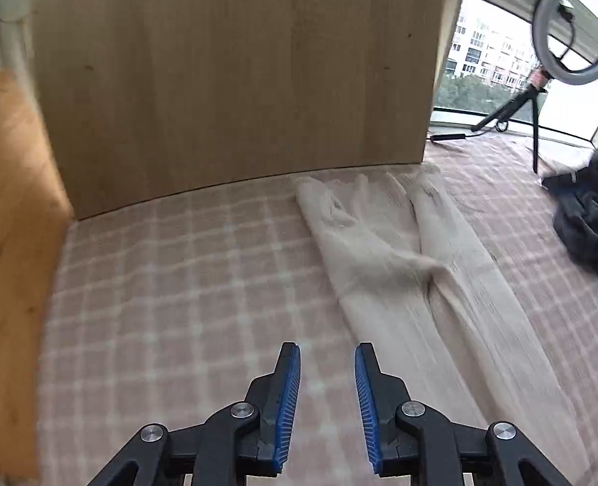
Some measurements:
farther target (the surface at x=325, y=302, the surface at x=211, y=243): surface at x=211, y=243
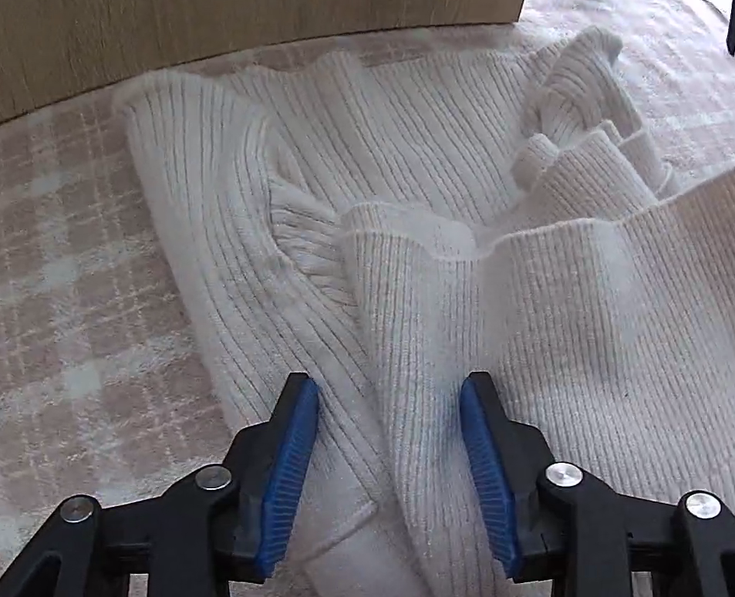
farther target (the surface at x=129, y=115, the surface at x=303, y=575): surface at x=129, y=115
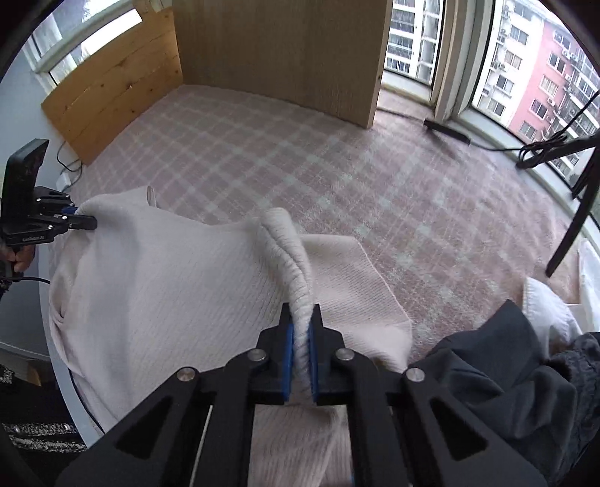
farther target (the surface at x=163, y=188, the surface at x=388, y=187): surface at x=163, y=188
